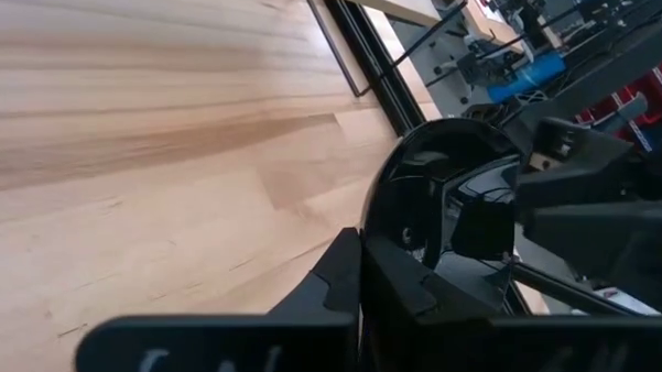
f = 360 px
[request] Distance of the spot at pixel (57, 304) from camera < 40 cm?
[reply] yep
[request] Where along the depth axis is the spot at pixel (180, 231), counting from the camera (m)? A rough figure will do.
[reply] 0.27 m
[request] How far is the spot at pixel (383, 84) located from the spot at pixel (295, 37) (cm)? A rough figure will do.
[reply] 15 cm
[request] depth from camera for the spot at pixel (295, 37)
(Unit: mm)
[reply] 469 mm
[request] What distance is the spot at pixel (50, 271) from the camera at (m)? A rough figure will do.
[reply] 0.21 m
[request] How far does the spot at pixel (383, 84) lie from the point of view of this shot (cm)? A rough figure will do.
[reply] 54 cm
